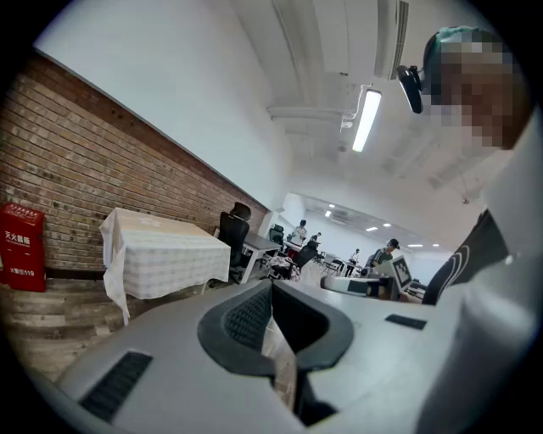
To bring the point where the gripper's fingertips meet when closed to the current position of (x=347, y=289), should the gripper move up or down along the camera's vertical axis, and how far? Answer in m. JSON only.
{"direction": "down", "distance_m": 0.068}

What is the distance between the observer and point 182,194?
127.3 centimetres

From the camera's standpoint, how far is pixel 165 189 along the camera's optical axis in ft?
3.507

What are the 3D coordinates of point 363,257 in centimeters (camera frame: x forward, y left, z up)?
(462.3, -392.2, -170.0)

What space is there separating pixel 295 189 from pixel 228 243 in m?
2.479

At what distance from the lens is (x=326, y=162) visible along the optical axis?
128.02 inches

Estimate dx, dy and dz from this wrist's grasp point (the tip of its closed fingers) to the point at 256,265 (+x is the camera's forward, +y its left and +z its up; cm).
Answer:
(297.1, 36.0, -116.2)

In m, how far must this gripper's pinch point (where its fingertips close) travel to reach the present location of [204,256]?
0.920

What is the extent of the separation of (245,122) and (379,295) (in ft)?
6.764

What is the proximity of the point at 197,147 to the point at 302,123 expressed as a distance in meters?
2.095

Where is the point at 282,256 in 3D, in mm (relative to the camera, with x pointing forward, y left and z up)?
(2662, -241, -838)

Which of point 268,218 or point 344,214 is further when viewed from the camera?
point 344,214

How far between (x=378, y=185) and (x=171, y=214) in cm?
428.2

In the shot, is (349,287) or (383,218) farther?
(383,218)

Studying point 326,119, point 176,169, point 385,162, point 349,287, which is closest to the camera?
point 349,287

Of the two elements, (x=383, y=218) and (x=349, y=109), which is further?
(x=383, y=218)

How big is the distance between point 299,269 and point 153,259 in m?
2.192

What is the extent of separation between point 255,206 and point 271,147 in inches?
50.48

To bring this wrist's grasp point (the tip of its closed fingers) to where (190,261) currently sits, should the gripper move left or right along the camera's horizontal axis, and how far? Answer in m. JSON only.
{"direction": "left", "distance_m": 0.540}

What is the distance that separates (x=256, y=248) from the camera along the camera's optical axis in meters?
1.620

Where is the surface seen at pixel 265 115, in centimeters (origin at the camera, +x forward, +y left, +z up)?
(180.3, 9.3, 168.5)

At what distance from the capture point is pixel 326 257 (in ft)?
16.467

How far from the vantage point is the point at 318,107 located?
1417 millimetres

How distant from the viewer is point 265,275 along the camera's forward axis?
269.4 cm

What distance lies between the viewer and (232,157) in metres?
1.594

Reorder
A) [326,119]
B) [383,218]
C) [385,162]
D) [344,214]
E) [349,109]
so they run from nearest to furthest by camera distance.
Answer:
1. [349,109]
2. [326,119]
3. [385,162]
4. [383,218]
5. [344,214]

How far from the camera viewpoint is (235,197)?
2131 mm
